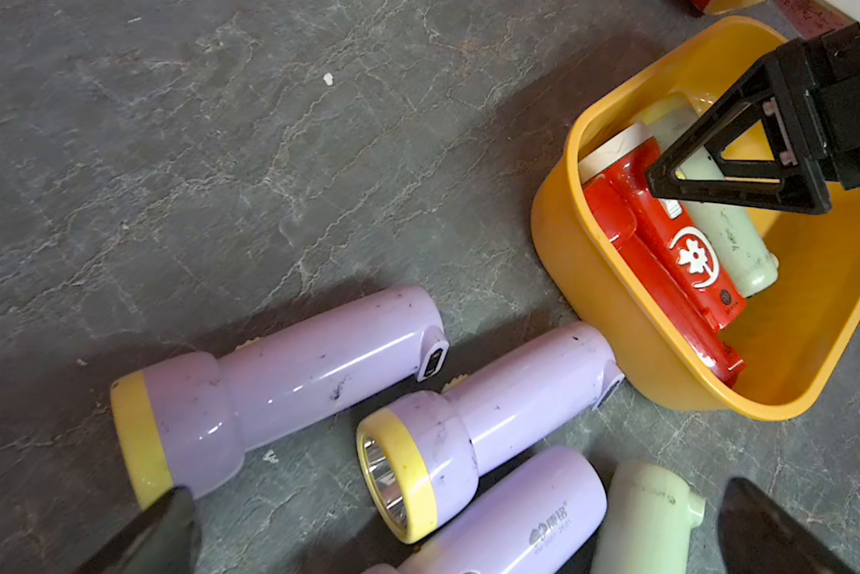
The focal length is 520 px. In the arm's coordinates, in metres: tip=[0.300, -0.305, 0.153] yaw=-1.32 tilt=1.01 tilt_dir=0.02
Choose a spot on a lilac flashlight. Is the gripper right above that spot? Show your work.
Lilac flashlight: at (430, 440)
Spot straight below the gripper: (338, 513)
Offset right in the picture ≈ 0.024 m
Offset up in the picture ≈ 0.022 m
Picture right, in the arm's axes = (cos(yaw), sin(yaw)) = (cos(-1.32), sin(-1.32)) = (0.248, -0.969)
Picture up, in the arm's axes = (-sin(yaw), cos(yaw)) = (0.969, 0.248)
Move = offset right × picture right + offset up × picture up = 0.024 × (0.248, -0.969) + 0.022 × (0.969, 0.248) = (0.027, -0.018) m
New position = tip + move = (0.300, -0.305) + (0.027, -0.018) = (0.327, -0.323) m
Distance to move = √(0.027² + (-0.018)²) = 0.032 m
Lined up (within 0.02 m)? 0.032 ≥ 0.02, so no
